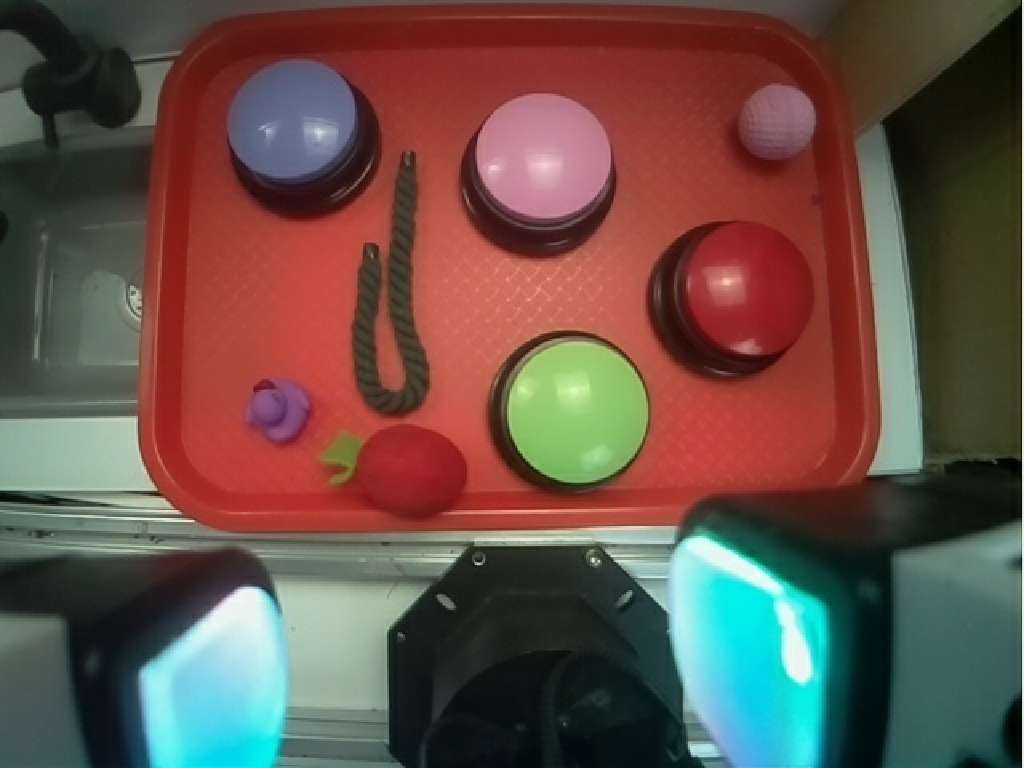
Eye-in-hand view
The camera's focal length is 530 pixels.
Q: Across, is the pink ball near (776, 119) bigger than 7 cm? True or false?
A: false
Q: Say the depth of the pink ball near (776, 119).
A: approx. 0.28 m
